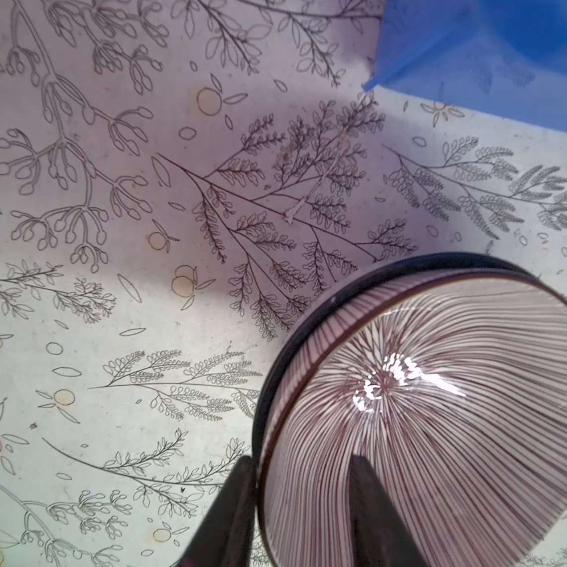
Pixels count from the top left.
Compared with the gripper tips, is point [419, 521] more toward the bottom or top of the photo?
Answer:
bottom
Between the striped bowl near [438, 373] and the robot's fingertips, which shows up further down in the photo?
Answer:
the robot's fingertips
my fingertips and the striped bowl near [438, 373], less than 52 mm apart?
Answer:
nope
